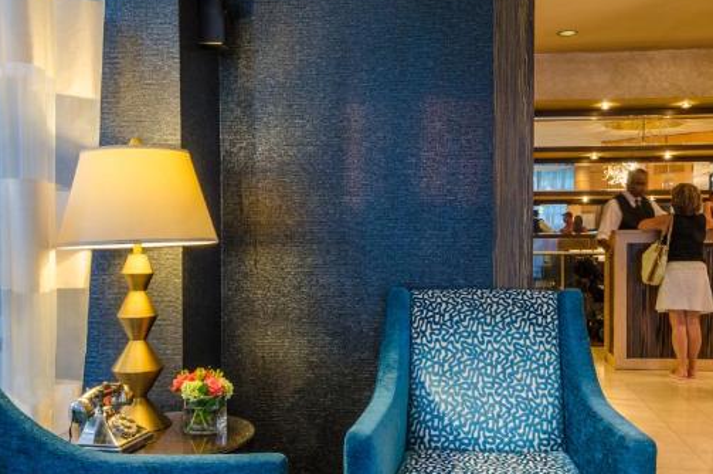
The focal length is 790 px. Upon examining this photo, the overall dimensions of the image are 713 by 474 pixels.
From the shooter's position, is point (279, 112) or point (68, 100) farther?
point (279, 112)

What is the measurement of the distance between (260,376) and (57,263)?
0.95 metres

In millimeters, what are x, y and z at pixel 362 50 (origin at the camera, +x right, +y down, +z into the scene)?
(26, -686, 2954)

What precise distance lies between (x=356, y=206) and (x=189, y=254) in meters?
0.64

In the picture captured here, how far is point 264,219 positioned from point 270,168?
19 cm

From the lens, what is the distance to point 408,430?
2463mm

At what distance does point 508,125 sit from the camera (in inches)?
115

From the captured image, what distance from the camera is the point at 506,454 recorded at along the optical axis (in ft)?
7.67

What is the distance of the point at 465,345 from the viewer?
252 centimetres

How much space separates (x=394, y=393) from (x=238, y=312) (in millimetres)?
944

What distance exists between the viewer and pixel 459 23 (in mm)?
2913

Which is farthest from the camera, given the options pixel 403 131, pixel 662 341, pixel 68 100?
pixel 662 341

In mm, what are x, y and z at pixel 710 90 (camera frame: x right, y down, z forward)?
(3840, -1582, 8416)

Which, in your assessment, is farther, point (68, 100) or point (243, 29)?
point (243, 29)

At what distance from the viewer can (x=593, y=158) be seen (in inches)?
364

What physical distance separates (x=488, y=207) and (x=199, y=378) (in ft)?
4.16

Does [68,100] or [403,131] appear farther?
[403,131]

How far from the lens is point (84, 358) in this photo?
2436mm

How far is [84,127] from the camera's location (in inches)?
96.9

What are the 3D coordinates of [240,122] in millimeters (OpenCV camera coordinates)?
(-433, -426, 3017)

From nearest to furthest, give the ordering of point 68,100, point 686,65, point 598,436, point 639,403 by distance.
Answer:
1. point 598,436
2. point 68,100
3. point 639,403
4. point 686,65

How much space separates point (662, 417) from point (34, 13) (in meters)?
4.00

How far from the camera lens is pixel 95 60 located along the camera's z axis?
249 centimetres
